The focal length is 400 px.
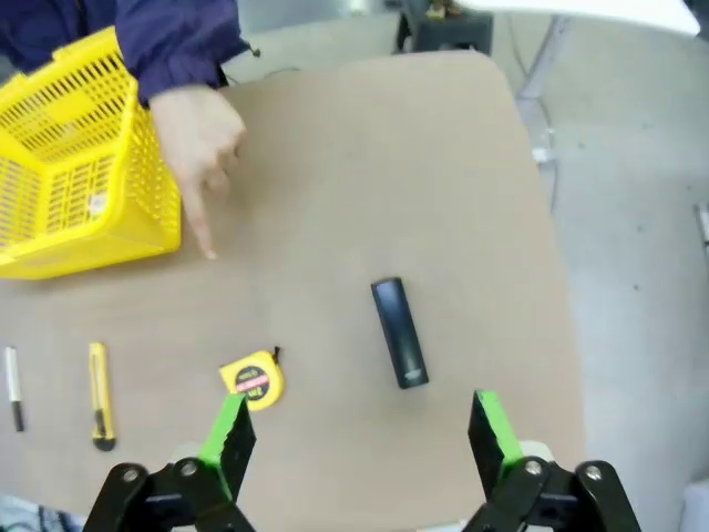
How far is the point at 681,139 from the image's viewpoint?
55.14 inches

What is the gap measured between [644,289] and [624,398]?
1.412ft

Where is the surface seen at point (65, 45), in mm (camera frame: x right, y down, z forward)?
(-450, -357, 432)

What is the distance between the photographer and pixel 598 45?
152.0cm

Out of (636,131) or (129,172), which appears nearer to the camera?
(129,172)

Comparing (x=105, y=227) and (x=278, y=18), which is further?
(x=278, y=18)

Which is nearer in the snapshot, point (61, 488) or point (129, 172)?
point (129, 172)

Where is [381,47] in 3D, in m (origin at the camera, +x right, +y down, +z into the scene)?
(0.116, -1.002, 1.571)

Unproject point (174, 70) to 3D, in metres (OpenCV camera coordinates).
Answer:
(-0.154, -0.174, 0.288)

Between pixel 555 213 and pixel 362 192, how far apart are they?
3.895ft

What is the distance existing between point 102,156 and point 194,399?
386mm

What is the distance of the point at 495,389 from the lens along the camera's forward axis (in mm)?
412

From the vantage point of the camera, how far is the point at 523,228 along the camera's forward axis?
0.445 m

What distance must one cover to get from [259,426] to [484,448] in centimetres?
36.1

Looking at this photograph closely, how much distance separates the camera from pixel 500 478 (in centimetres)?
9.5

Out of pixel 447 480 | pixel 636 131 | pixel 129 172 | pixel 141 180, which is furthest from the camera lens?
pixel 636 131

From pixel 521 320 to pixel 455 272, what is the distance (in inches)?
3.68

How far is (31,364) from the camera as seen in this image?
0.456 metres

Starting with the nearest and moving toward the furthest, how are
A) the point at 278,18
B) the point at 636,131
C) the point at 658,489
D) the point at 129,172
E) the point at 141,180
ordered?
the point at 129,172 → the point at 141,180 → the point at 658,489 → the point at 636,131 → the point at 278,18

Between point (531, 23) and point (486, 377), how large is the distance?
185.0 centimetres

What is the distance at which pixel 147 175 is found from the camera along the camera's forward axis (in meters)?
0.362

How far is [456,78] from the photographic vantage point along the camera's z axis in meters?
0.491

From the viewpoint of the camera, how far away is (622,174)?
1.389m
